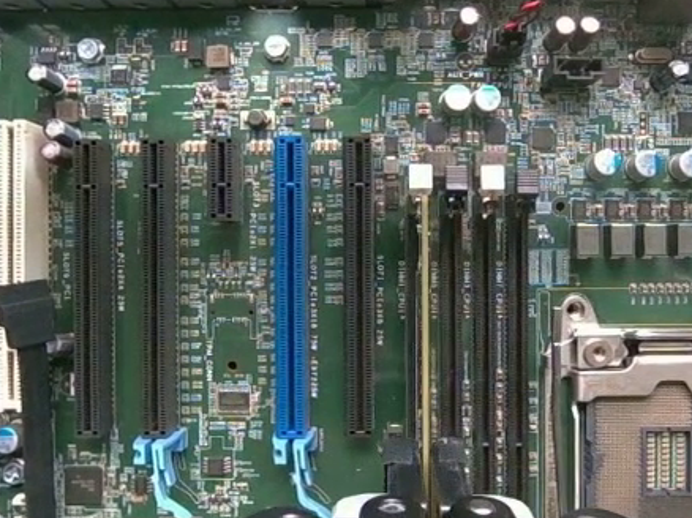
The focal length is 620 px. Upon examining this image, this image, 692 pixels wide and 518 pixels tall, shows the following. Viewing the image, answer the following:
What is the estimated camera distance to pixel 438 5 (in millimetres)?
193

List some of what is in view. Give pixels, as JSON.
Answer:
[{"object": "ram", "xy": [425, 335]}]

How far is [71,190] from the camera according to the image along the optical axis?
0.655ft

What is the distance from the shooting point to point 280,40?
0.637 ft

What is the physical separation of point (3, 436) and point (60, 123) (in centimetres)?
9.6

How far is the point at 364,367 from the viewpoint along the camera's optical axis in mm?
188

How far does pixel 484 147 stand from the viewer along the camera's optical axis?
19.2cm

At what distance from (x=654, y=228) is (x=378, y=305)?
88mm

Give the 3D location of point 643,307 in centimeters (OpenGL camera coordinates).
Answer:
(9.3, -1.5, -18.9)

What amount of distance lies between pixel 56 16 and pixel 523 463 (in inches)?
7.97

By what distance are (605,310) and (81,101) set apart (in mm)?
177

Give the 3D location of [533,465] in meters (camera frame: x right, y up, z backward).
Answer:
(0.058, -0.064, -0.190)

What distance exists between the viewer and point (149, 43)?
0.20 metres

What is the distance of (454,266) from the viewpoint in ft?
0.62

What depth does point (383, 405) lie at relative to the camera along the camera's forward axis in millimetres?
194
